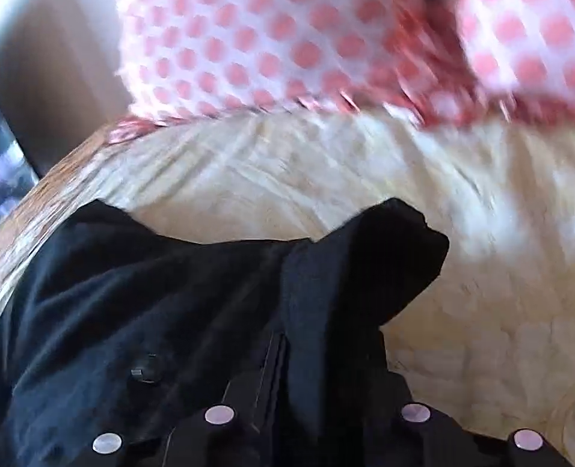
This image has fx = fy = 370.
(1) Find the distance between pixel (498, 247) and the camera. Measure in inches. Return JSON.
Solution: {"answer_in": 6.8}
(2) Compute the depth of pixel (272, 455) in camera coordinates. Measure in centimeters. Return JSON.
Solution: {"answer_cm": 7.2}
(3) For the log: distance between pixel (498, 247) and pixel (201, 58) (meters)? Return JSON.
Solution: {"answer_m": 0.376}
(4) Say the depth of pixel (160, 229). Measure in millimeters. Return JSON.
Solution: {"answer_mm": 291}
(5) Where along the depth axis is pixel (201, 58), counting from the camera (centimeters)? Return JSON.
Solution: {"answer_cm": 39.7}
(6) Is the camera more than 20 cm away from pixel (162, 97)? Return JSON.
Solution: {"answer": true}
